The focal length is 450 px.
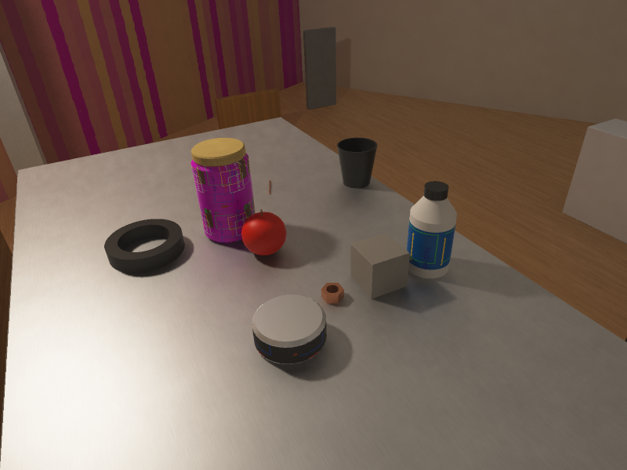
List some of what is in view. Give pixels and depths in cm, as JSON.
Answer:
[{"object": "cup", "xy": [356, 161], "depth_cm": 81.4}, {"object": "can", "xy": [289, 329], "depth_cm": 49.8}, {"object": "jar", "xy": [222, 187], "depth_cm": 65.3}, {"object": "nut", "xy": [332, 293], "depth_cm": 58.0}]

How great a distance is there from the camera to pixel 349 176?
840 millimetres

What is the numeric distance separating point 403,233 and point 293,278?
20.1 cm

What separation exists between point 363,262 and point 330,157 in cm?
44.6

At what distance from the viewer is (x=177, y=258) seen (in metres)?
0.680

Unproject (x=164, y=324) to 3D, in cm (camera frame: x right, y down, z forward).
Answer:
(-18.5, 11.1, 56.2)

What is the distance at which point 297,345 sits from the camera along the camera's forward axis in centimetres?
48.3

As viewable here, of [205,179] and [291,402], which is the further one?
[205,179]

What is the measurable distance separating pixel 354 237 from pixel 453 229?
169mm

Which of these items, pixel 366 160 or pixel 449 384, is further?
pixel 366 160

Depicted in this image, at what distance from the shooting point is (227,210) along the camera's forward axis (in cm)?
67.4

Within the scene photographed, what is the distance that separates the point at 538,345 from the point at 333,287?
0.249 meters

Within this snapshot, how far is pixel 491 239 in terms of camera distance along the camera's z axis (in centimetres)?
212.6

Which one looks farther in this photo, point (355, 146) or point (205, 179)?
point (355, 146)

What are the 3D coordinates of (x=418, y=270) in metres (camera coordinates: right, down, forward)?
(0.143, 0.049, 0.619)

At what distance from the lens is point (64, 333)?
21.89 inches

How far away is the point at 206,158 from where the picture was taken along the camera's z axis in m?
0.633

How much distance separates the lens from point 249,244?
652 millimetres
